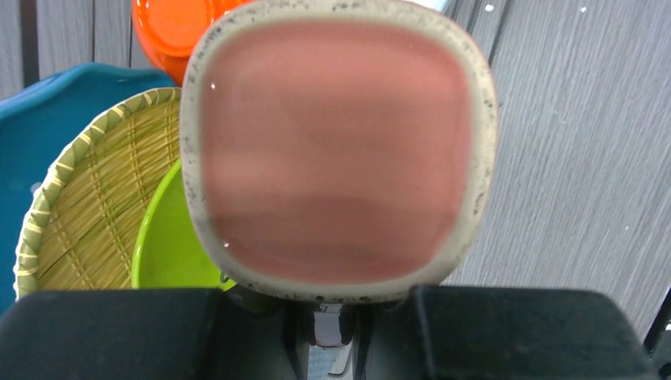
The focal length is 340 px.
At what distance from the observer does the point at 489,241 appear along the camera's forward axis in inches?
11.48

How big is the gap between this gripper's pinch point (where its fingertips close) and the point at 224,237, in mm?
87

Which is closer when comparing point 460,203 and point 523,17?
point 460,203

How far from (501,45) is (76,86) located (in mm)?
271

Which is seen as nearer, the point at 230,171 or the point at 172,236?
the point at 230,171

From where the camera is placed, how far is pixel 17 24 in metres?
0.316

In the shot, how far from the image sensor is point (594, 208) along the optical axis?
0.884 ft

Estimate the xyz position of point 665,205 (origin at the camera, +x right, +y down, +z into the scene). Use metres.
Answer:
(0.253, 0.011, 0.260)

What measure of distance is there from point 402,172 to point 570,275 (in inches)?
11.88

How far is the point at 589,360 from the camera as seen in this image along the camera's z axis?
0.030 metres

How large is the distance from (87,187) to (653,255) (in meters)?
0.398

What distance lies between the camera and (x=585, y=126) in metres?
0.255

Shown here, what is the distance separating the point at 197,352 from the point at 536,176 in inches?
11.71

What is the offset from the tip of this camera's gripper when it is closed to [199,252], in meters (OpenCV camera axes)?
(-0.089, 0.024, 0.083)

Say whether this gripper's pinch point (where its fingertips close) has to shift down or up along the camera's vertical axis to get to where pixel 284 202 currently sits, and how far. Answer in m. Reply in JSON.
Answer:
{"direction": "up", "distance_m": 0.016}

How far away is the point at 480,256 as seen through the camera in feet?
0.971

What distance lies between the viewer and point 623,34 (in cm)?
23.6

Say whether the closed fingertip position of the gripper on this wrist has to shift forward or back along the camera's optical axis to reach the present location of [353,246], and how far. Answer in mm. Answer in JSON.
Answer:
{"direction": "back", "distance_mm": 85}

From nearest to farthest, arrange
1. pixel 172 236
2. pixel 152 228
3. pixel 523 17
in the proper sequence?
1. pixel 152 228
2. pixel 172 236
3. pixel 523 17

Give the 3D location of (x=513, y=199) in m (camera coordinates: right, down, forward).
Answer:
(0.146, 0.007, 0.279)

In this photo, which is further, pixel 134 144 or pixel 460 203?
pixel 134 144

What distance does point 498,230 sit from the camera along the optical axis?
0.288m

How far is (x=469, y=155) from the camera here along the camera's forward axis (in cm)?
6.1

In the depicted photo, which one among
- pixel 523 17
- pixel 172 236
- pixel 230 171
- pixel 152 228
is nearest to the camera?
pixel 230 171

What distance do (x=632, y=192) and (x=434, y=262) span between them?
28.8 centimetres

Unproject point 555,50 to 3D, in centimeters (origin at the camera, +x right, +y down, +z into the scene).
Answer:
(16.0, -10.2, 24.6)
